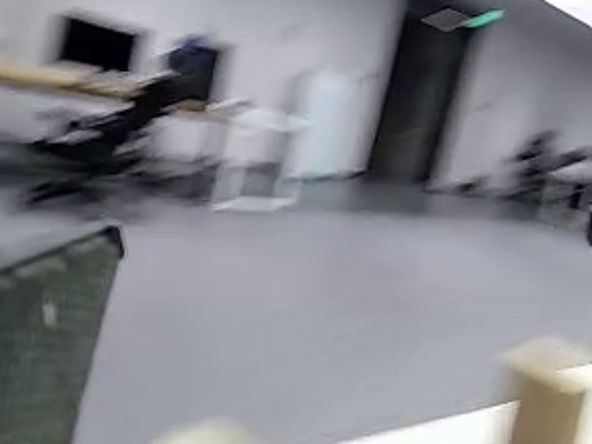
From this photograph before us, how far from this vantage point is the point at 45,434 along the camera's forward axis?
0.08 m

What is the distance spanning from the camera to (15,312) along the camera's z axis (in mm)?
72

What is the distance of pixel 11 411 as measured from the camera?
7.1 cm

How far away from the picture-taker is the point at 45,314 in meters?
0.08

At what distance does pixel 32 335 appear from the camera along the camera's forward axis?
75mm

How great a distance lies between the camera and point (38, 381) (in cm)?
7.7

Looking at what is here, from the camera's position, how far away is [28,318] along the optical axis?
0.244 ft
